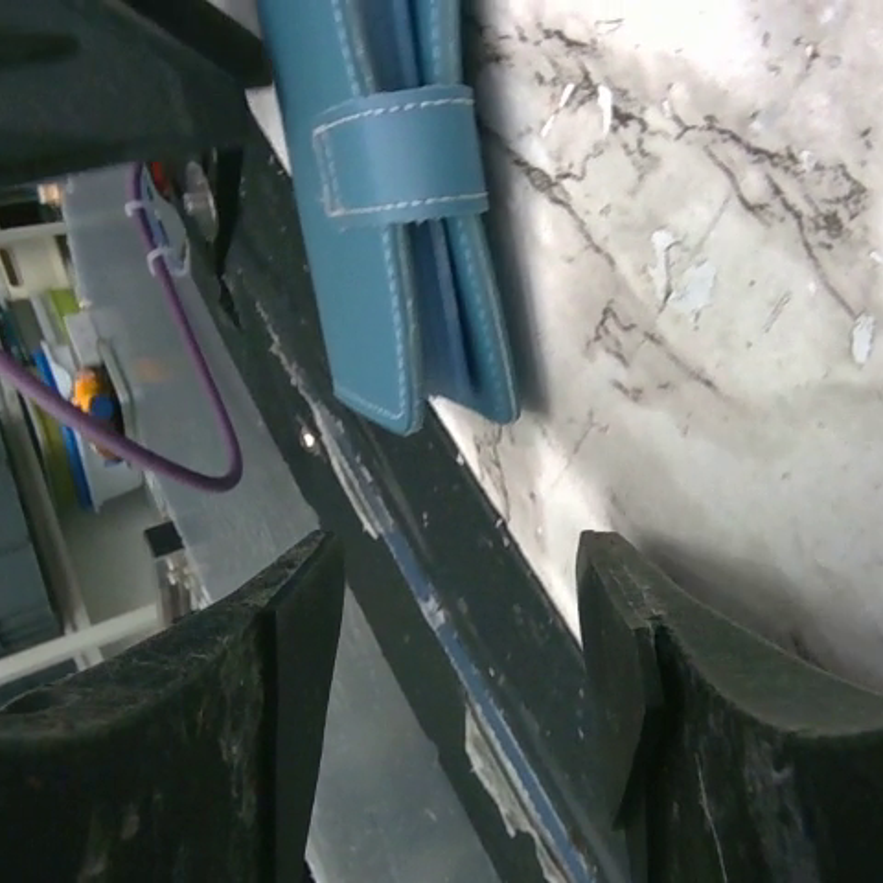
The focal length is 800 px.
The real-world width of the strap at (398, 151) is close to 2 centimetres.
